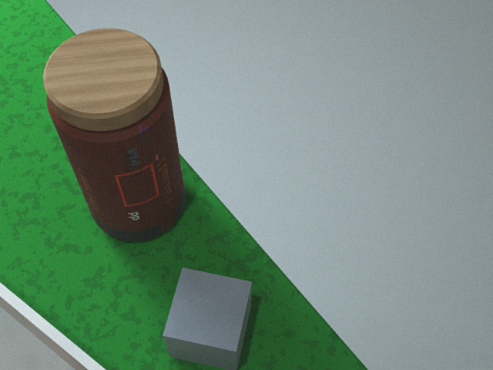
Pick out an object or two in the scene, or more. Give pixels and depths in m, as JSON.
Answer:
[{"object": "jar", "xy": [118, 130], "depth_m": 0.354}]

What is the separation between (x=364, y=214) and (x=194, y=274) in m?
0.89

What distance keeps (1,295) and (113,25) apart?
4.026ft

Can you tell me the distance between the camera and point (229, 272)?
45.5cm

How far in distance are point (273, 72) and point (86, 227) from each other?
101.8 centimetres

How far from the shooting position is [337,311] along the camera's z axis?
1.16 m

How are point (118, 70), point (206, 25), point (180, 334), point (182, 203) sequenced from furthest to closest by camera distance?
point (206, 25), point (182, 203), point (180, 334), point (118, 70)

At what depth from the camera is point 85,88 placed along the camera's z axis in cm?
34.8

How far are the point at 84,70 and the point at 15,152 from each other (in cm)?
17.9

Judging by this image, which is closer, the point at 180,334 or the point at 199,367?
the point at 180,334

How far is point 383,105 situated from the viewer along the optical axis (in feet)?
4.57

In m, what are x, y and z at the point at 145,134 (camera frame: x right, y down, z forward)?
(-0.056, -0.028, 0.363)

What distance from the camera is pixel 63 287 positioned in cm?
44.9

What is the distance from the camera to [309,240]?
48.47 inches

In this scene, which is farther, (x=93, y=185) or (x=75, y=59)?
(x=93, y=185)

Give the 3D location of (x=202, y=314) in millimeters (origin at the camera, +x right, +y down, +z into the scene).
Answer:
(-26, 78, 394)

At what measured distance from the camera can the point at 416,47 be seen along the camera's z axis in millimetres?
1477

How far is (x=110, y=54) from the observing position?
0.36 meters
